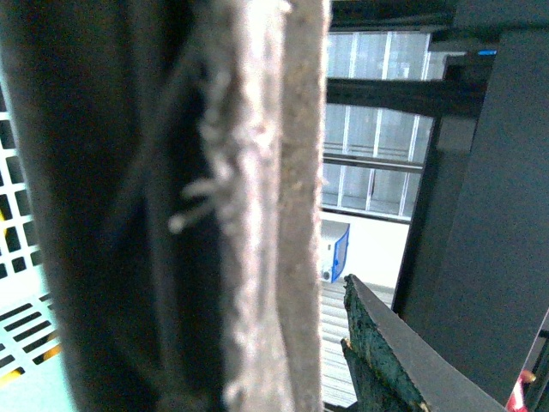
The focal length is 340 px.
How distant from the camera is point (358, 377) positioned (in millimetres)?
85

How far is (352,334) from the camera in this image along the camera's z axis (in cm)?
9.0

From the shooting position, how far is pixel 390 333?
0.076 meters

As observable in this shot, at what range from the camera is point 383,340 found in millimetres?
74

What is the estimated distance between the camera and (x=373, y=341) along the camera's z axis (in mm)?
79

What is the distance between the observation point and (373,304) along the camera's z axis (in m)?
0.085
